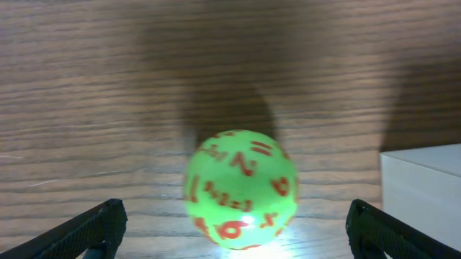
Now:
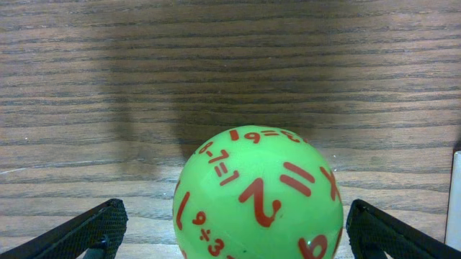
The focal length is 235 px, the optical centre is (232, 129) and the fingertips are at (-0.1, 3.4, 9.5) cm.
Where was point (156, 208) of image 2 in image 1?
[158, 208]
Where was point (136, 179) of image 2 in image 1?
[142, 185]
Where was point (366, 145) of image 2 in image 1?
[314, 151]
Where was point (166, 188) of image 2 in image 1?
[166, 191]
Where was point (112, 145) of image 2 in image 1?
[122, 159]
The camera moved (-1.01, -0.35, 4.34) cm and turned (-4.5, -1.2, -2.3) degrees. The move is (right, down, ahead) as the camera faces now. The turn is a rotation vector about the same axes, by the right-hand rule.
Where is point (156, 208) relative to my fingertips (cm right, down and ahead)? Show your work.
Match in image 1: (158, 208)
Lens distortion: small
Corrected for the turn = (158, 208) rotated by (4.5, 1.2, 2.3) degrees = (162, 185)
Disparity in y = 185 - 208 = -23 px
Pixels from centre = 185 - 129 = 56 px
Depth = (focal length * move down - pixels from centre * move ahead) / disparity = (235 * (-0.35) - 56 * 4.34) / (-23) = (-82.25 - 243.04) / (-23) = -325.29 / (-23) = 14.1 cm
Right of the camera = (x - centre x) * depth / focal length = (156 - 232) * 14.1 / 235 = -4.6 cm
Down from the camera = (y - centre y) * depth / focal length = (208 - 129) * 14.1 / 235 = 4.7 cm
From the fingertips = (right, down, depth) - fingertips = (-4.6, 4.7, 14.1) - (-0.1, 3.4, 9.5) = (-4.5, 1.3, 4.6) cm
Would the fingertips close on that exact spot? no
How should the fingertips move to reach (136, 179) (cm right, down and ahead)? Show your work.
Match in image 1: (142, 185)
Lens distortion: small
Corrected for the turn = (142, 185) rotated by (4.5, 1.2, 2.3) degrees = (147, 162)
Disparity in y = 162 - 179 = -17 px
Pixels from centre = 162 - 129 = 33 px
Depth = (focal length * move down - pixels from centre * move ahead) / disparity = (235 * (-0.35) - 33 * 4.34) / (-17) = (-82.25 - 143.22) / (-17) = -225.47 / (-17) = 13.3 cm
Right of the camera = (x - centre x) * depth / focal length = (136 - 232) * 13.3 / 235 = -5.4 cm
Down from the camera = (y - centre y) * depth / focal length = (179 - 129) * 13.3 / 235 = 2.8 cm
From the fingertips = (right, down, depth) - fingertips = (-5.4, 2.8, 13.3) - (-0.1, 3.4, 9.5) = (-5.3, -0.6, 3.8) cm
Would the fingertips close on that exact spot? no
